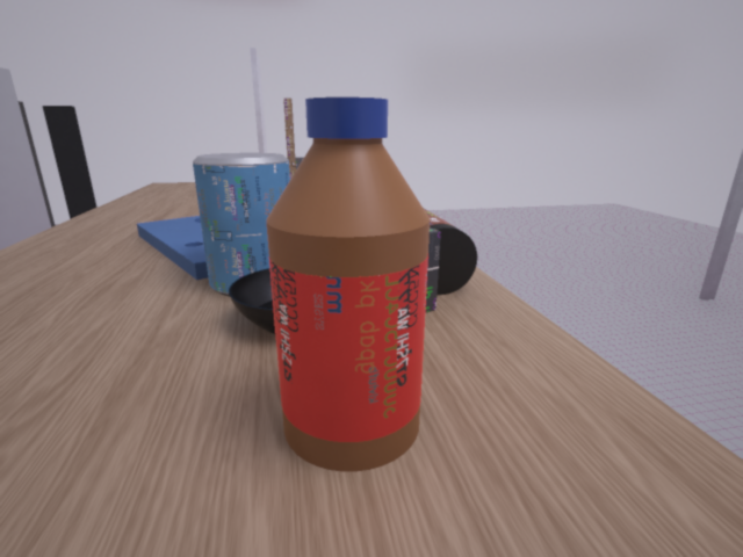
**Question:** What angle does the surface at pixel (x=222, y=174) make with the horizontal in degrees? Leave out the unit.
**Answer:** 90

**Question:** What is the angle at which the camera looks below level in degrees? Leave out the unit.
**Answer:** 20

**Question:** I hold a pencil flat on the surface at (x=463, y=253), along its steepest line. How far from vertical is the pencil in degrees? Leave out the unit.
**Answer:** 0

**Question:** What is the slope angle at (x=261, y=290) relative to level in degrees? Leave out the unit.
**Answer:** 54

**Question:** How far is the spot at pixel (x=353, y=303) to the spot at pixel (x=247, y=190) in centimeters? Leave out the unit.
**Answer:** 20.1

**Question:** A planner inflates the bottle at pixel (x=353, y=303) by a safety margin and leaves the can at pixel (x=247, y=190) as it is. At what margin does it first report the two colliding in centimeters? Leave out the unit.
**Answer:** 13.8

